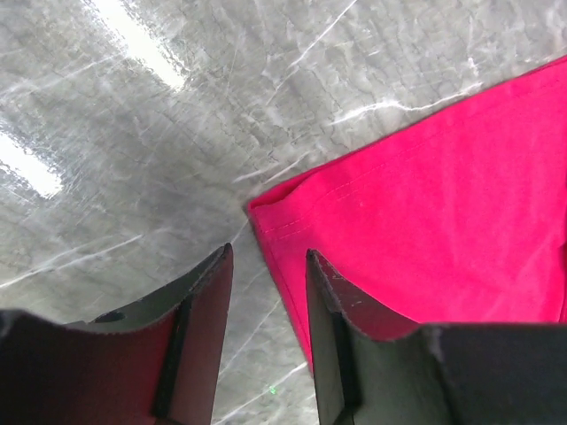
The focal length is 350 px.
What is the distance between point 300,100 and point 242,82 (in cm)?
3.0

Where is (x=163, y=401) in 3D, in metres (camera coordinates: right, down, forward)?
(-0.024, 0.037, 0.069)

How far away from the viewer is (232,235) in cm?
17.4

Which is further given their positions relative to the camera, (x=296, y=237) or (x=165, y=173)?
(x=296, y=237)

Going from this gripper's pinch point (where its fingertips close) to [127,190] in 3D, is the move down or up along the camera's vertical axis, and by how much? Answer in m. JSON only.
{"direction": "up", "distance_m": 0.028}

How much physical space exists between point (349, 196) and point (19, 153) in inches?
5.94

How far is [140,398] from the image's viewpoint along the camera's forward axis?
0.201ft

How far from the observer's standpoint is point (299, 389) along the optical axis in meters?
0.227

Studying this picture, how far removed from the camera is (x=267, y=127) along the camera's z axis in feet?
0.538

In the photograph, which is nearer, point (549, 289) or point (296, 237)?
point (296, 237)

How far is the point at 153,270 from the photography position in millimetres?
163

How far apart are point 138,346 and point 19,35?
0.124 meters

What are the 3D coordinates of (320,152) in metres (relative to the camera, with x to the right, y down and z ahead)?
(0.020, -0.032, 0.180)

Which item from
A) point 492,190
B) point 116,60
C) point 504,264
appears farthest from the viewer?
point 504,264

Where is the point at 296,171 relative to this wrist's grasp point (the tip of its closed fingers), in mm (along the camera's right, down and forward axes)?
(13, -40, 28)

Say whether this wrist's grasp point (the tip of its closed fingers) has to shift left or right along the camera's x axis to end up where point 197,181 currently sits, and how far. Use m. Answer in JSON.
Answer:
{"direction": "left", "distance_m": 0.033}

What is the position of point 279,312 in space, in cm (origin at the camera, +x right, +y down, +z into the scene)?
(-0.2, 5.7, 20.1)

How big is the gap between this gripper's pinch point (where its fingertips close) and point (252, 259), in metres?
0.035

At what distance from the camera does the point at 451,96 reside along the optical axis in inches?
8.03

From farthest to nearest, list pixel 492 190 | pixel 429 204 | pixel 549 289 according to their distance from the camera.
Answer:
pixel 549 289 → pixel 492 190 → pixel 429 204

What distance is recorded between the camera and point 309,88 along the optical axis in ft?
0.547

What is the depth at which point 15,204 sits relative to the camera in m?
0.132

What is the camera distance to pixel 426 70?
0.627ft

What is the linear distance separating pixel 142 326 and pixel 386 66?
0.172 m

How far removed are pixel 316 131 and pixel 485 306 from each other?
21.3 cm

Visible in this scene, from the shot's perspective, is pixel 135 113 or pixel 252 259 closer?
pixel 135 113

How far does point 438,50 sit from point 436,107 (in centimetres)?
3.1
